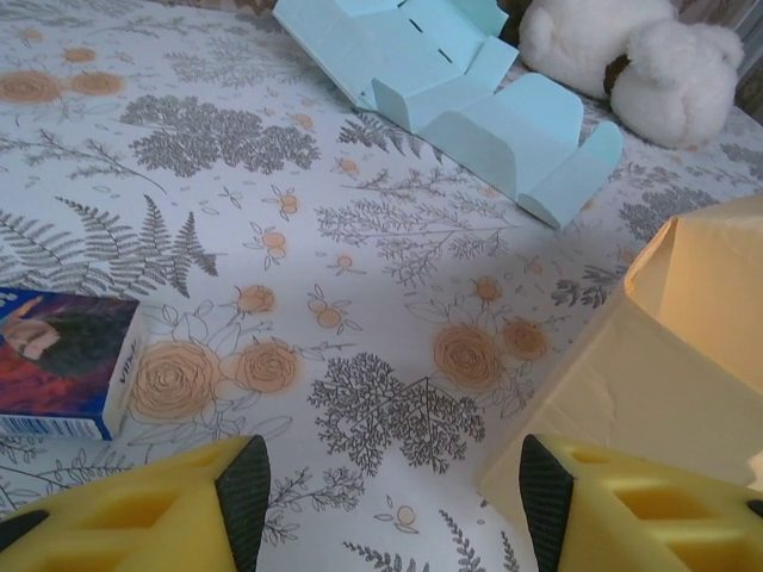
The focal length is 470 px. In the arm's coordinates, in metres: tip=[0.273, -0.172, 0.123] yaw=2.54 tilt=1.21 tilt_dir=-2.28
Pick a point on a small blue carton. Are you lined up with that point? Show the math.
Small blue carton: at (60, 364)
Spot straight below the gripper: (315, 571)
Error right in the image ≈ -0.103 m
Error up in the image ≈ 0.055 m
Image right, in the arm's axes = (cos(yaw), sin(yaw)) = (cos(2.54), sin(2.54)) = (-0.824, 0.566)
Image up, in the arm's axes = (-sin(yaw), cos(yaw)) = (-0.566, -0.824)
Move = error right × image right + error up × image up = -0.103 × (-0.824, 0.566) + 0.055 × (-0.566, -0.824) = (0.054, -0.104) m
Goal = tip + move = (0.273, -0.172) + (0.054, -0.104) = (0.327, -0.276) m
Length of the move = √(0.054² + (-0.104)²) = 0.117 m
Lined up (within 0.02 m)? 0.117 ≥ 0.02, so no
